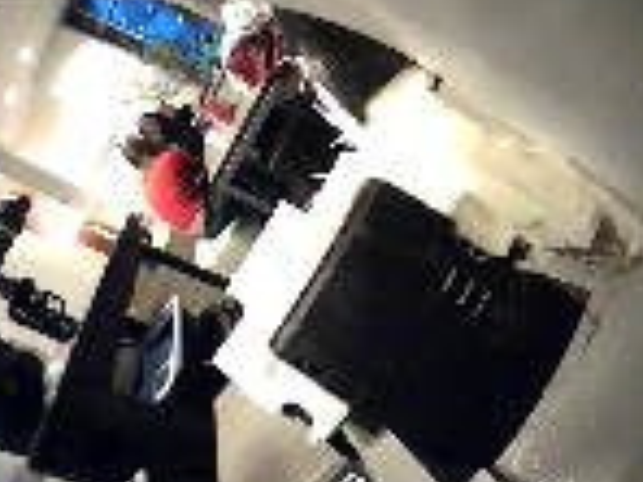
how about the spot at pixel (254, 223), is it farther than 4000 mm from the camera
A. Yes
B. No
B

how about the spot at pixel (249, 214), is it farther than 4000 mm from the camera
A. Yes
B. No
B

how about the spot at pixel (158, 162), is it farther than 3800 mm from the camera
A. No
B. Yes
A

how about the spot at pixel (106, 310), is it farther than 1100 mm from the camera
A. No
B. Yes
A

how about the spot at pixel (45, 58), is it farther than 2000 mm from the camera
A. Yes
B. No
A

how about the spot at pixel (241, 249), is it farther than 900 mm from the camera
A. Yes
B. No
A

